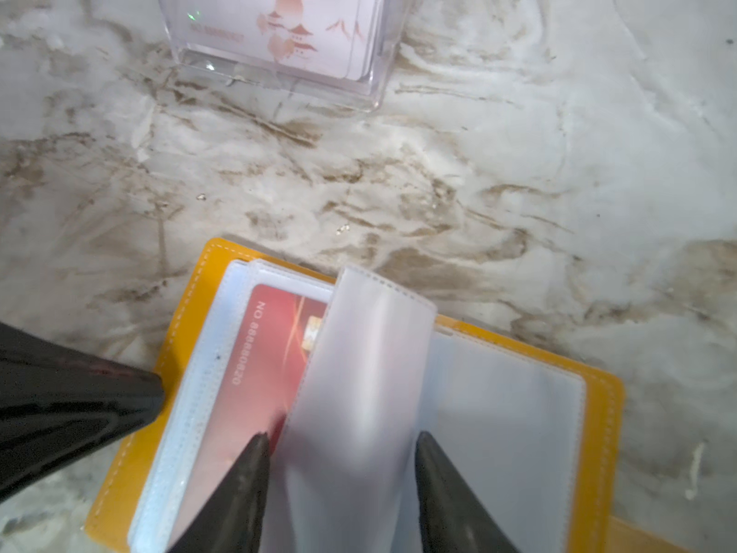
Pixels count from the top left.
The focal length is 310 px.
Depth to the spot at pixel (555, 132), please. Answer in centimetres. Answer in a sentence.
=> In this image, the depth of the spot at pixel (555, 132) is roughly 14.4 cm.
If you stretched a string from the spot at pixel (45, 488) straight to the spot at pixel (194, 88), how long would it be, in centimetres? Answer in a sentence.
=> The spot at pixel (45, 488) and the spot at pixel (194, 88) sit about 16.4 cm from each other.
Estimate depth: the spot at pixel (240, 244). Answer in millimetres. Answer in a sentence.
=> In this image, the depth of the spot at pixel (240, 244) is roughly 125 mm.
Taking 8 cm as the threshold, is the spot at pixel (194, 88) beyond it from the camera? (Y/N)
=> Y.
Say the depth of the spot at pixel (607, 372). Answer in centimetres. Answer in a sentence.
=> The spot at pixel (607, 372) lies at roughly 11.7 cm from the camera.
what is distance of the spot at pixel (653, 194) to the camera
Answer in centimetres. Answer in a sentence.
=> The z-distance from the camera to the spot at pixel (653, 194) is 13.8 cm.
